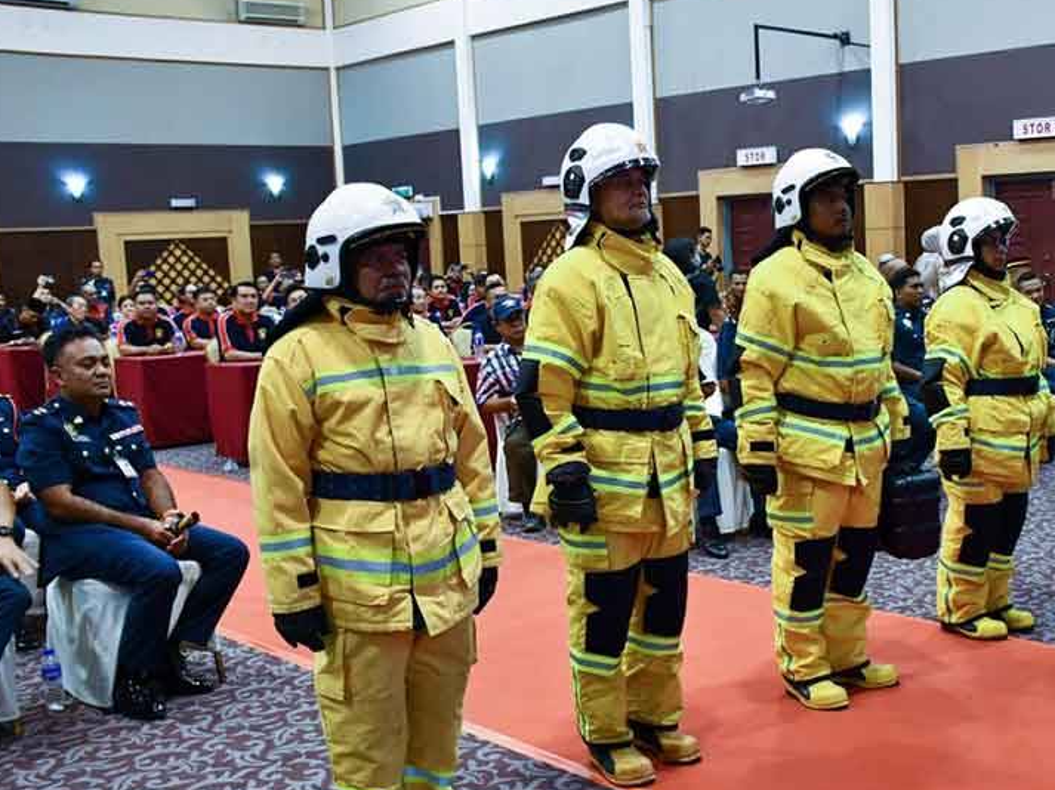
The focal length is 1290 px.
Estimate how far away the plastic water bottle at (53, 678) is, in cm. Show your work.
Edge pixels: (46, 644), (58, 712)
Real size ≈ 26.5 cm
Apparent size = √((58 − 46)² + (712 − 644)²) = 69 px
Distance = focal length × real size ÷ apparent size = 1290 × 26.5 ÷ 69 = 495.4 cm
